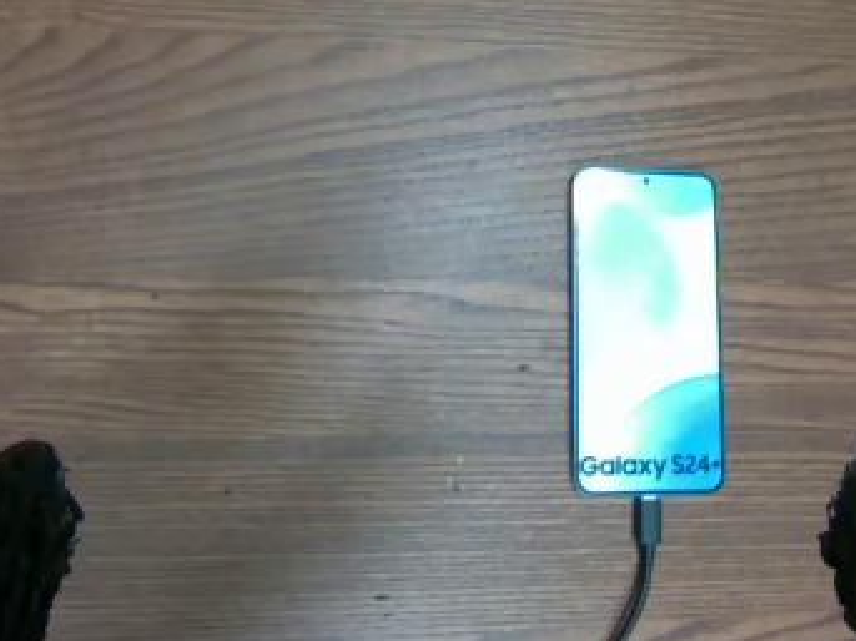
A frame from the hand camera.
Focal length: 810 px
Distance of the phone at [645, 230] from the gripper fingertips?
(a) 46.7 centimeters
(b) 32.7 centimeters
b
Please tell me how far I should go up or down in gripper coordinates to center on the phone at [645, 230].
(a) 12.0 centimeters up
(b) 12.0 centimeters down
b
